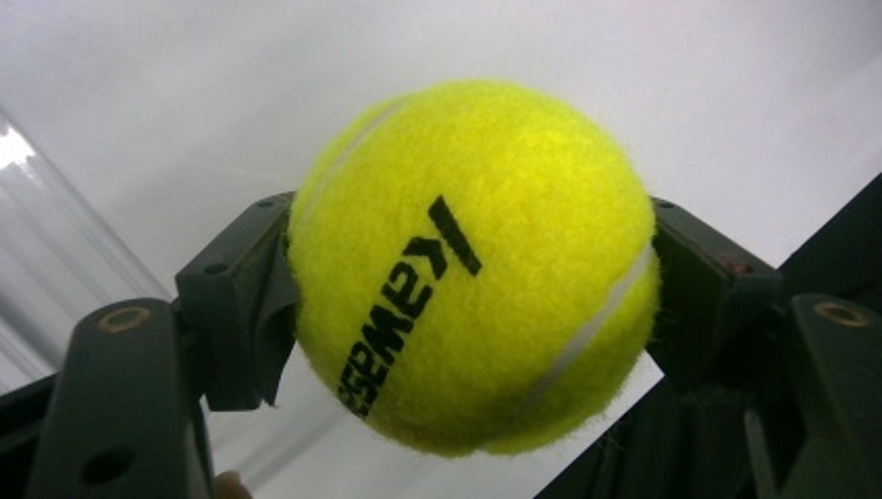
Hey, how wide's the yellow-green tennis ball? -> 61 millimeters.
